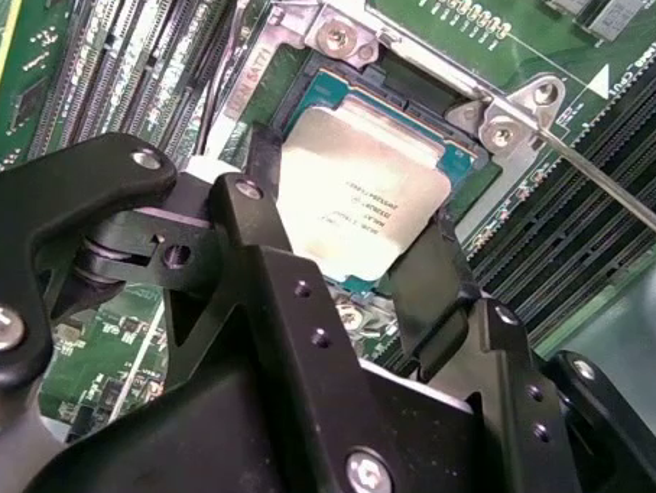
Say how far the cpu at (360, 210) is from the thin locking lever at (652, 216). Measure in centimeters. Roughly is fine. Answer in a sentence. -> The cpu at (360, 210) and the thin locking lever at (652, 216) are 7cm apart.
What's the z-distance of the point at (217, 375) from the camera, in centimeters? Roughly is fine. Answer in a sentence. -> From the lens, the point at (217, 375) is about 7cm away.
which one closer to camera, the thin locking lever at (652, 216) or the cpu at (360, 210)? Answer in a sentence. -> In the depth comparison of the thin locking lever at (652, 216) and the cpu at (360, 210), the closer one is the thin locking lever.
Camera-to-point at (275, 476) range, in centimeters? Roughly is fine. Answer in a sentence. -> In camera coordinates, the point at (275, 476) has a depth of 6cm.
Please compare the point at (168, 276) and the point at (172, 122) and say which is nearer to the camera. Answer in a sentence. -> Of the two, the point at (168, 276) and the point at (172, 122), the one nearest the camera is the point at (168, 276).
Compute the depth of the point at (75, 333) in camera coordinates. Measure in centimeters. Roughly is fine. Answer in a sentence. -> The point at (75, 333) has a depth from the camera of 19cm.
What is the distance between the camera and the point at (499, 152), in centimeters? Roughly is fine. Answer in a sentence. -> Relative to the camera, the point at (499, 152) sits at a depth of 14cm.
